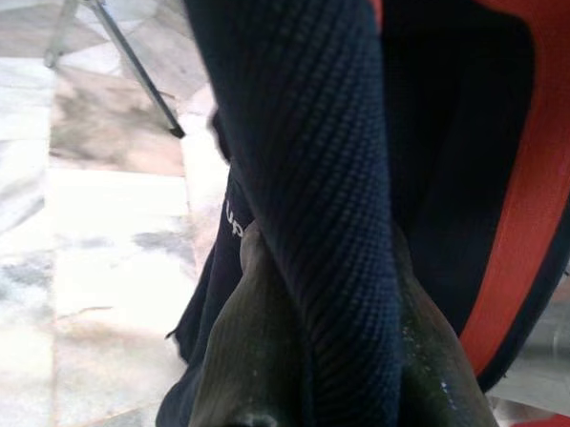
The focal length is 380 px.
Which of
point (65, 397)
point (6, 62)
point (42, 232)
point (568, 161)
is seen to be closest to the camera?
point (568, 161)

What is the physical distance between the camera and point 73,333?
27.16 inches

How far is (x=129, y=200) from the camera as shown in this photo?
0.859 metres

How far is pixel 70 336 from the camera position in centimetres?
68.6

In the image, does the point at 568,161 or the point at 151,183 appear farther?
the point at 151,183

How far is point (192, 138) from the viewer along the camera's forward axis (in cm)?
98.9

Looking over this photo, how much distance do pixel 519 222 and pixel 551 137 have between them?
20 millimetres

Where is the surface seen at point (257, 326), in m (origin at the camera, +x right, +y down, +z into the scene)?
(-0.004, 0.017, 0.058)

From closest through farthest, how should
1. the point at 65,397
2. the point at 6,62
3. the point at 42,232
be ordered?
1. the point at 65,397
2. the point at 42,232
3. the point at 6,62

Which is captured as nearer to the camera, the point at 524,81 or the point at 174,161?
the point at 524,81

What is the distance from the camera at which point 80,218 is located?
813mm

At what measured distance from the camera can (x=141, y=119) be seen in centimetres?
98.8

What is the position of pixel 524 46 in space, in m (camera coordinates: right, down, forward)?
(0.051, -0.036, 0.081)

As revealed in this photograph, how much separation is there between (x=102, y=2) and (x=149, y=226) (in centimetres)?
47.2

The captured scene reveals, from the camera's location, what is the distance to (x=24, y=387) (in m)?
0.631

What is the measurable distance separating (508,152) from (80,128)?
1.030 metres

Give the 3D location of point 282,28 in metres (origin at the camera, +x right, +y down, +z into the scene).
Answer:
(0.000, -0.026, 0.054)

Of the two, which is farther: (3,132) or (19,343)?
(3,132)

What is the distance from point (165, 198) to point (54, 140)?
1.000 ft

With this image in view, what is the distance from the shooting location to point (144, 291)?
75.9cm

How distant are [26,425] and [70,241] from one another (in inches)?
13.04

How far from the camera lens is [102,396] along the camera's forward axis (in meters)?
0.654

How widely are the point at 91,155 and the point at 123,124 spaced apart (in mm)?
122
